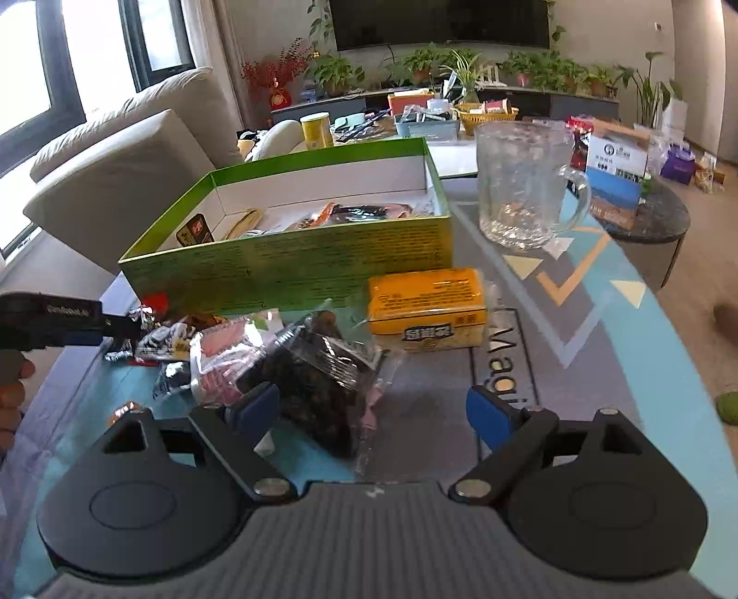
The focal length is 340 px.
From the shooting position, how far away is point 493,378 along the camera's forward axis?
18.9 centimetres

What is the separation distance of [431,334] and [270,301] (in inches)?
5.02

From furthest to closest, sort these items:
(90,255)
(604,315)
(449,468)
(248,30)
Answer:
(248,30) → (90,255) → (604,315) → (449,468)

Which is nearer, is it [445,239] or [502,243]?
[445,239]

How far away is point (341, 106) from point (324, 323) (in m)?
2.290

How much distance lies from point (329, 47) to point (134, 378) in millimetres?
2470

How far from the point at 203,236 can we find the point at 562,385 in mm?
325

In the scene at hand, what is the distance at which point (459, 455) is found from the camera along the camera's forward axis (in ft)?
0.519

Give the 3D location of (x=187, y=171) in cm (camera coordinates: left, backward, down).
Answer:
(34.1, -53.5, -25.4)

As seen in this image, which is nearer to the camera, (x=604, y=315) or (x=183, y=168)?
(x=604, y=315)

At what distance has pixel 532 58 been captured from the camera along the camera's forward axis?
5.713ft

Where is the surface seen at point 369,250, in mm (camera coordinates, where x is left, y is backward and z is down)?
(1, -219, -37)

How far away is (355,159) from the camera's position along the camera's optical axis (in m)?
0.370

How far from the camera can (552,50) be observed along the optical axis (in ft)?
5.609

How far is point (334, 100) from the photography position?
6.483 ft

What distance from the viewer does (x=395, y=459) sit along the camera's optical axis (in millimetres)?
162

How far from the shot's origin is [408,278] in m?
0.211
